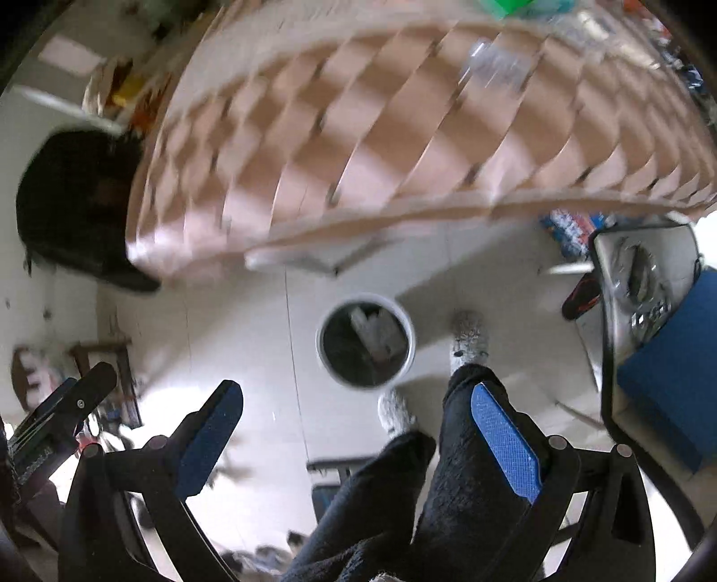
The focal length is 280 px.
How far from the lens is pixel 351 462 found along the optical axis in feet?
3.06

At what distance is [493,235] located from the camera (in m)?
0.84

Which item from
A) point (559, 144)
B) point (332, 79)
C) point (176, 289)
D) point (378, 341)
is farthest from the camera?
point (176, 289)

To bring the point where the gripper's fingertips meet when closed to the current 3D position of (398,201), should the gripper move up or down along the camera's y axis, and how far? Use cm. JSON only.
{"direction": "up", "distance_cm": 11.3}

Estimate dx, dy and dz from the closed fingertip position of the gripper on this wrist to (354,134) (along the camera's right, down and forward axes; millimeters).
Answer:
(-2, -167, 56)

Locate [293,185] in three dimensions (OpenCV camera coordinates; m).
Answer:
(-0.049, -0.093, 0.200)

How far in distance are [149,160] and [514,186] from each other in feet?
1.41

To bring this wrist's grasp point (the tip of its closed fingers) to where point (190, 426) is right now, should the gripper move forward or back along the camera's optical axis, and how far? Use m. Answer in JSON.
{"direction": "back", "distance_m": 0.054}

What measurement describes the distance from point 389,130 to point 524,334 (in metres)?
0.86

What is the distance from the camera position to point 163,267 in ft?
0.95

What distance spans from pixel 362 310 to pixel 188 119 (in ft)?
1.99

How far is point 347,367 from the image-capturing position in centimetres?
75.3

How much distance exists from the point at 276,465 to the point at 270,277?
815mm

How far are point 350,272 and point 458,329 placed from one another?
1.359ft

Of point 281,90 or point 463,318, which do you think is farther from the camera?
point 463,318

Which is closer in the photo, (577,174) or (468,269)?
(577,174)

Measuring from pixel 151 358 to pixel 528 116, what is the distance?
1802 mm

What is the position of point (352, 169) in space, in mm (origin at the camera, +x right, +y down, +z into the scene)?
(-3, -98, 187)

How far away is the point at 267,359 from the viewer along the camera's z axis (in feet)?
3.45

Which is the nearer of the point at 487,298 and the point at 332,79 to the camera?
the point at 332,79

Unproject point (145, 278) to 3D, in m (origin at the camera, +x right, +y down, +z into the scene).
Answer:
(-0.730, -0.090, 0.759)

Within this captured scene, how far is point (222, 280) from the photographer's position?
1.12m

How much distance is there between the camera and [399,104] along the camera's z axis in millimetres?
175

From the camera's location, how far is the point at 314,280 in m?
1.00

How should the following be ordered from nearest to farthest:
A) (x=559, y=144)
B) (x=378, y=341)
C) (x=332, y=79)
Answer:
(x=559, y=144), (x=332, y=79), (x=378, y=341)

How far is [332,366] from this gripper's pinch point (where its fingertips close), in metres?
0.60

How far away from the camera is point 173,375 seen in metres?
1.22
